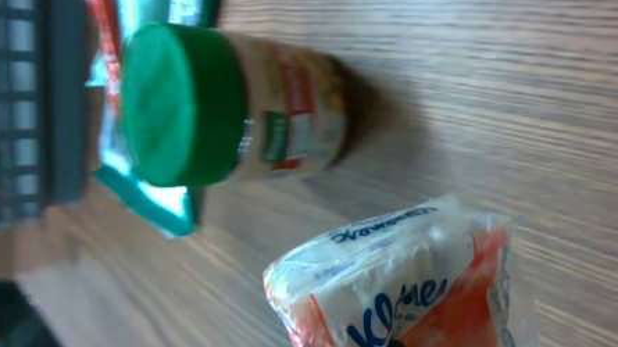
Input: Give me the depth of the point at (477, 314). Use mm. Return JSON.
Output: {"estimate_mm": 100}
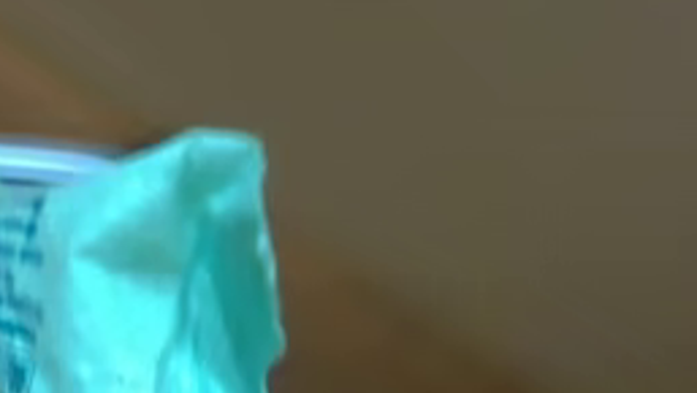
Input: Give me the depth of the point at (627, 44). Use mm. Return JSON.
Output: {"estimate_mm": 365}
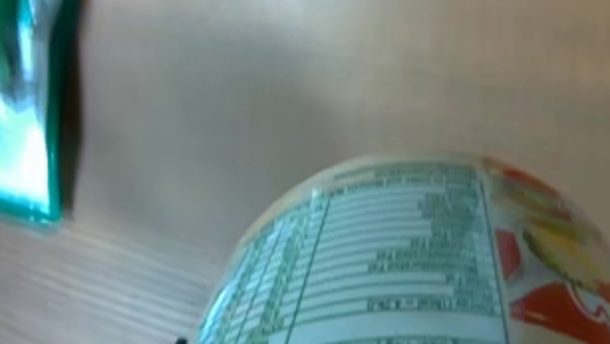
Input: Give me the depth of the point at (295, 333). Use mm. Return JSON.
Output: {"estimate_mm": 69}
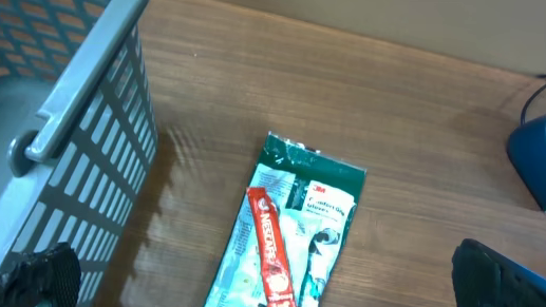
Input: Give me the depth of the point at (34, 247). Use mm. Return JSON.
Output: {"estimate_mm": 190}
